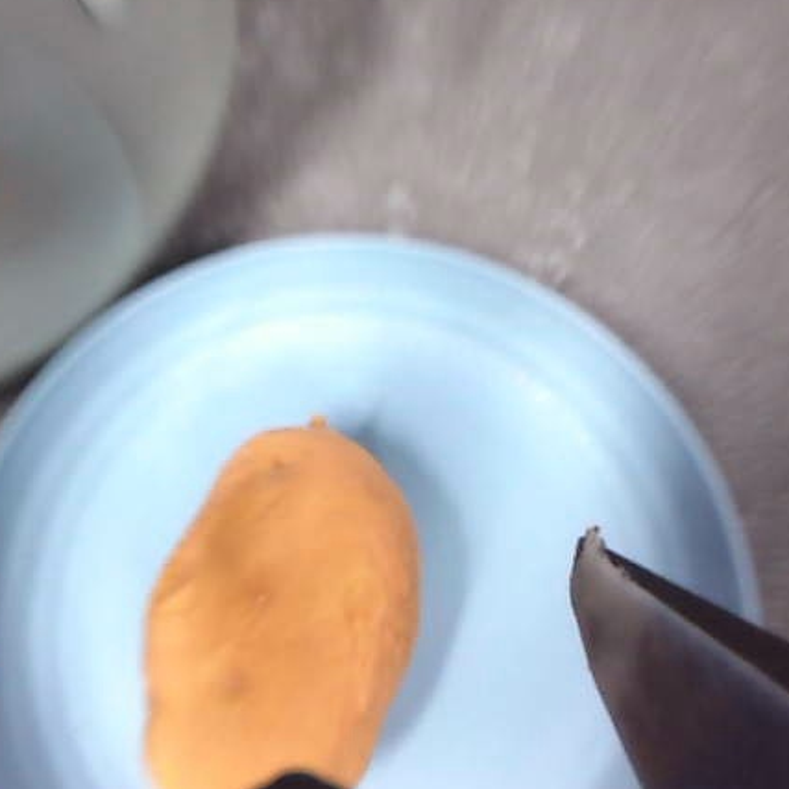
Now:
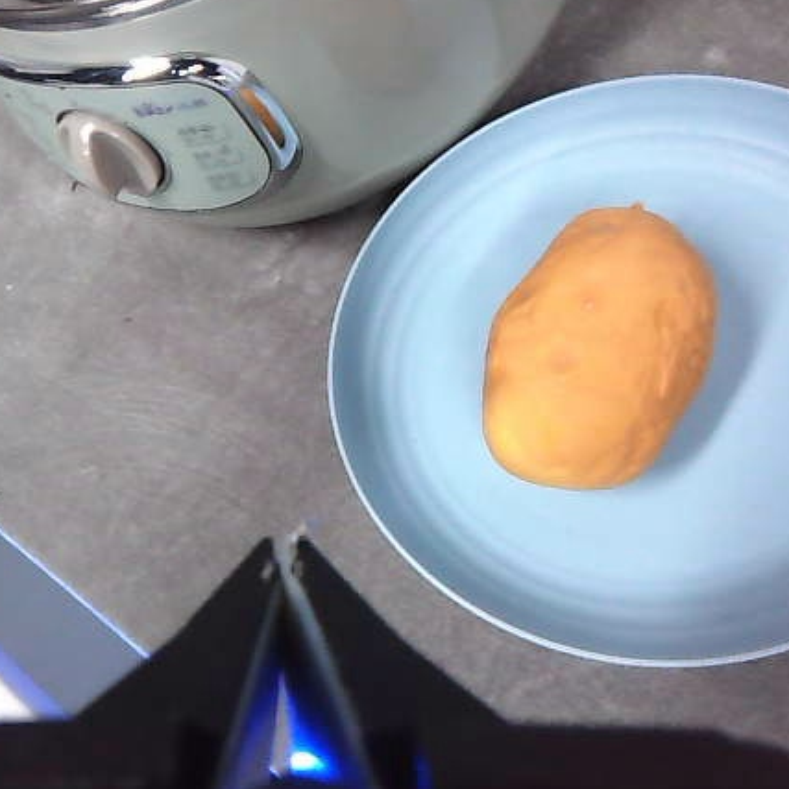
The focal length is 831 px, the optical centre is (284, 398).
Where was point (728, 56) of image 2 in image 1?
[413, 199]
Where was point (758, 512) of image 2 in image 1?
out of view
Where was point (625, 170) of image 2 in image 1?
[309, 345]
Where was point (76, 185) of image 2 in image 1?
out of view
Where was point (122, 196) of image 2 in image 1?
out of view
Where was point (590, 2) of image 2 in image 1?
[255, 124]
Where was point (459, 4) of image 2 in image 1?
[59, 170]
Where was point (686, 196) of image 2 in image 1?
[379, 377]
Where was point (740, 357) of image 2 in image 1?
[455, 587]
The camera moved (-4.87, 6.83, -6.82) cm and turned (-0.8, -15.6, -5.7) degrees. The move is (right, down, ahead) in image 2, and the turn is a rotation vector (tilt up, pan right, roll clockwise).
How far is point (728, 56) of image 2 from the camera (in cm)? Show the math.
Same point in image 1: (413, 199)
Lens distortion: small
Corrected for the turn = (413, 199) rotated by (0.8, 15.6, 5.7) degrees = (684, 195)
Shift in y = 195 - 56 = 139 px
Pixels from centre = 195 - 398 = -203 px
Depth = (focal length * move down - pixels from centre * move ahead) / shift = (831 * 6.83 - (-203) * (-6.82)) / 139 = (5675.73 - 1384.46) / 139 = 4291.27 / 139 = 30.9 cm
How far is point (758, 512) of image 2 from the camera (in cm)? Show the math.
Same point in image 1: out of view, so can't triangulate
Estimated depth ≈ 25.5 cm
